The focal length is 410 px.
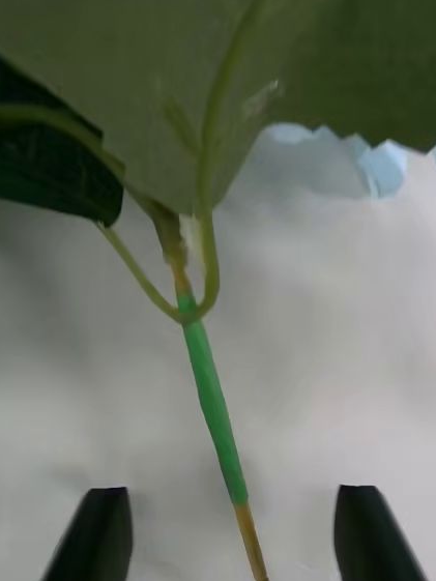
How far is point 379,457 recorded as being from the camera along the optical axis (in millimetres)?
128

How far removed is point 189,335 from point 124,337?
0.057ft

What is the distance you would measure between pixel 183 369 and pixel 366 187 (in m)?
0.078

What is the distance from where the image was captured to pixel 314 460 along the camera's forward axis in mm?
123

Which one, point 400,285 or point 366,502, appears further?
point 400,285

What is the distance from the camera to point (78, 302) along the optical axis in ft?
0.352

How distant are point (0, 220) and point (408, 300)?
0.121m

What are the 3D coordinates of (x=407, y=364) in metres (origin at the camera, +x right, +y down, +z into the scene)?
(0.061, 0.024, 0.129)

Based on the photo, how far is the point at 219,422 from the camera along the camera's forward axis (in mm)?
116

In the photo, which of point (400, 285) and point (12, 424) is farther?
point (400, 285)

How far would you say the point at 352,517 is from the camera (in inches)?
3.78

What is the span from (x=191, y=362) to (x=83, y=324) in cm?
3.1

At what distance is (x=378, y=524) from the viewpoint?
9.1 centimetres

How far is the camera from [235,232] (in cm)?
11.6

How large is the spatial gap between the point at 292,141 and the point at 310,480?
10.2 cm

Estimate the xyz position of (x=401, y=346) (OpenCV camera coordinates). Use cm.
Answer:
(5.9, 1.8, 12.9)

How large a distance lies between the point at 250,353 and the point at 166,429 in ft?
0.104

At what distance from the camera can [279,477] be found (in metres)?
0.120

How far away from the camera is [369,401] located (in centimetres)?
12.7

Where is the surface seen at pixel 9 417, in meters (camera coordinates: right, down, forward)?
(-0.053, 0.033, 0.104)
